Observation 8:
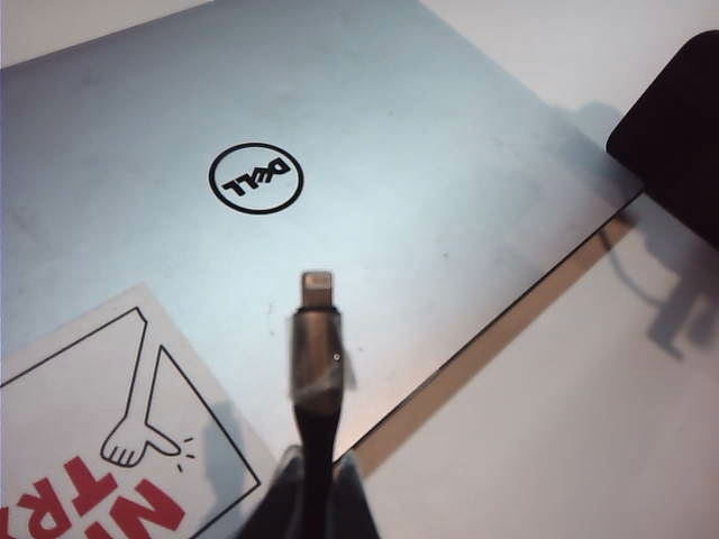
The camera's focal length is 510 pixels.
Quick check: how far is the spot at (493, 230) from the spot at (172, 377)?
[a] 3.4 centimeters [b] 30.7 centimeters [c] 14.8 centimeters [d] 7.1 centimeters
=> [c] 14.8 centimeters
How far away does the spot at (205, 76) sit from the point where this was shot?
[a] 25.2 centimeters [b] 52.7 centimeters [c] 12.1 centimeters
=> [a] 25.2 centimeters
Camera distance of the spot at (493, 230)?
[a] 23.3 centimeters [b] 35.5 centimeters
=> [a] 23.3 centimeters
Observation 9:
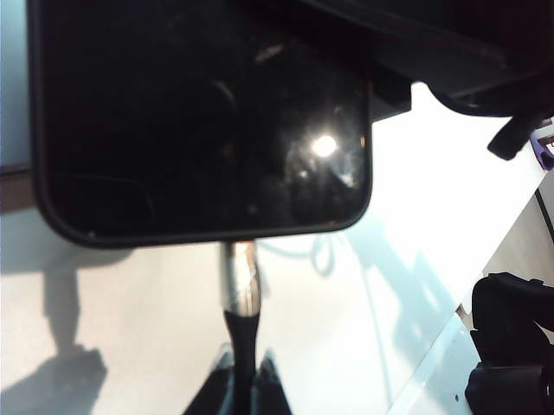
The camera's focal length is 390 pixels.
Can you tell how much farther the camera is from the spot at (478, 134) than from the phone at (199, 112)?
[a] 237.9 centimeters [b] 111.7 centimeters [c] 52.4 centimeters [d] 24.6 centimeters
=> [c] 52.4 centimeters
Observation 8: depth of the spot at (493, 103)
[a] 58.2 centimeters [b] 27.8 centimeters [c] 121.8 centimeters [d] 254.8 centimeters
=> [b] 27.8 centimeters
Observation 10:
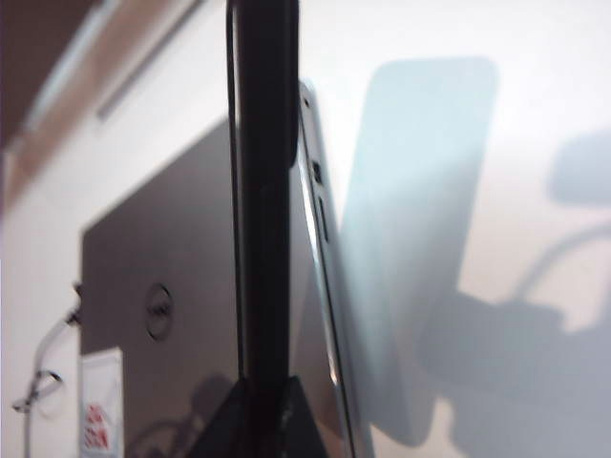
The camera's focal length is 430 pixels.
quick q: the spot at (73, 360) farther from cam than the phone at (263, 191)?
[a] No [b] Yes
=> [b] Yes
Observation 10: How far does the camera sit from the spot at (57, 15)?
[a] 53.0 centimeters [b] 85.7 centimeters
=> [a] 53.0 centimeters
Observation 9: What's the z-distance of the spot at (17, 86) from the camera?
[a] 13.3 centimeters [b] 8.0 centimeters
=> [a] 13.3 centimeters
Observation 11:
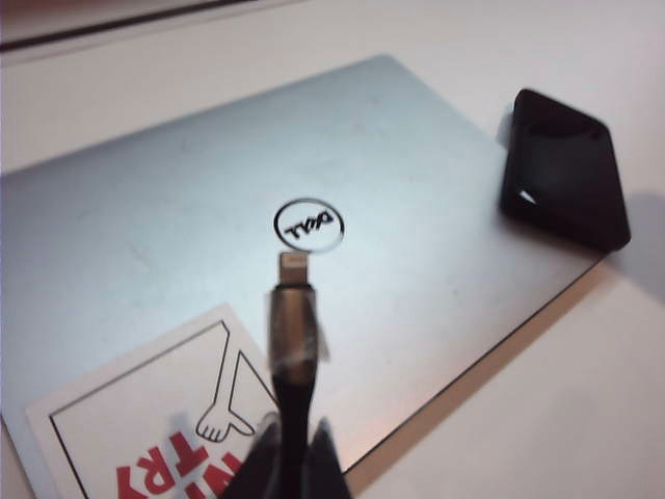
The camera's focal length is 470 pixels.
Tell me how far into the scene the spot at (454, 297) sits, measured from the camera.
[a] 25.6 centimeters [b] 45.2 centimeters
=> [a] 25.6 centimeters
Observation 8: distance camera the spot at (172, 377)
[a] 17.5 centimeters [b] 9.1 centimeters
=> [a] 17.5 centimeters
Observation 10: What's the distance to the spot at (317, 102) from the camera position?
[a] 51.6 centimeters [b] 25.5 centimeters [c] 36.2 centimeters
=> [b] 25.5 centimeters
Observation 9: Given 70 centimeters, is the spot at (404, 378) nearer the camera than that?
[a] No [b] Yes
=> [b] Yes
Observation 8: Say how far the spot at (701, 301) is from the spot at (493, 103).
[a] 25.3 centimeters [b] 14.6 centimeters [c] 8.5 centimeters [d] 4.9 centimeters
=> [b] 14.6 centimeters
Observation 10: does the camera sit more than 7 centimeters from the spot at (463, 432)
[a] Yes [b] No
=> [a] Yes
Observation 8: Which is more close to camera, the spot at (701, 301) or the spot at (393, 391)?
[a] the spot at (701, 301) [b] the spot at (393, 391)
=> [b] the spot at (393, 391)
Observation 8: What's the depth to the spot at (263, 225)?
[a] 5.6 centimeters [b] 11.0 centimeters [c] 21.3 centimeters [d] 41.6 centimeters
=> [c] 21.3 centimeters
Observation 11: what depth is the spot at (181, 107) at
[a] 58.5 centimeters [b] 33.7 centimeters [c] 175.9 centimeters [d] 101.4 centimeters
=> [b] 33.7 centimeters
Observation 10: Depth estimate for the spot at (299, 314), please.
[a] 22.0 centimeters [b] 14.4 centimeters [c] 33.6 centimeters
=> [a] 22.0 centimeters
